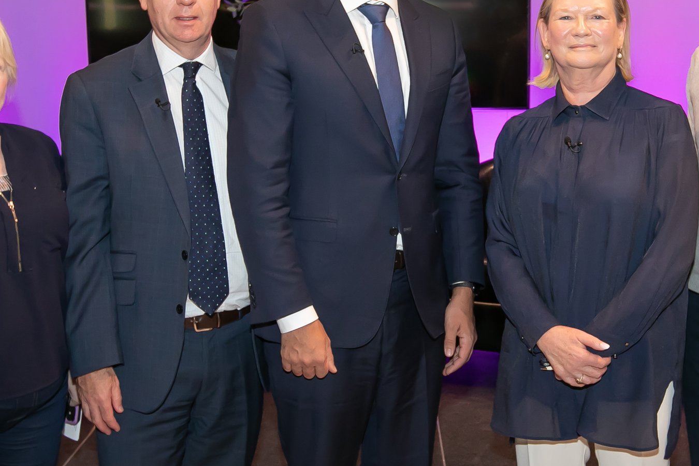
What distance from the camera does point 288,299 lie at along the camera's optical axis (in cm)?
209

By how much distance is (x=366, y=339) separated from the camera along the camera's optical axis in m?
2.20

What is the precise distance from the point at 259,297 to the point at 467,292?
1.93ft

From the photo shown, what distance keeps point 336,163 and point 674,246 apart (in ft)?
2.63

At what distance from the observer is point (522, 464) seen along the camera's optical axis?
222 cm

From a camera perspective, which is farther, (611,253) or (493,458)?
(493,458)

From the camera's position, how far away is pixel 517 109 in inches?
218

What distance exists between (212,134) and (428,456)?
3.25 ft

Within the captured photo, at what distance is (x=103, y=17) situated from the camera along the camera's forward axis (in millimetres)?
5748

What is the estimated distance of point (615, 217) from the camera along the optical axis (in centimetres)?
205

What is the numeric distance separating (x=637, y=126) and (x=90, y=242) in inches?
51.5

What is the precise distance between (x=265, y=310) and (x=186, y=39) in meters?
0.69

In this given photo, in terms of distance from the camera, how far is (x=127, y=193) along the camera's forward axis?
7.28 ft

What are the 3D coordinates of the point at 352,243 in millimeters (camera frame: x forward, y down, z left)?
(2176, 24, -10)

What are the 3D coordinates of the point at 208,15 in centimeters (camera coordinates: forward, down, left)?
(227, -53, 34)

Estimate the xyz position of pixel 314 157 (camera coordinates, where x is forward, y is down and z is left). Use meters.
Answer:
(2.17, -0.18, 0.08)

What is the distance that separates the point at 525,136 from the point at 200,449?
113 cm

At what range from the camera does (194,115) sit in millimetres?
2294

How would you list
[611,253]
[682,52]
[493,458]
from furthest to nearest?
[682,52] > [493,458] > [611,253]

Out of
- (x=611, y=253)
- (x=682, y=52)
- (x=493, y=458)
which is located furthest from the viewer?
(x=682, y=52)

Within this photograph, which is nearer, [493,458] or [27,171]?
[27,171]

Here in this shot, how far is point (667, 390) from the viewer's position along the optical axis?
7.02ft
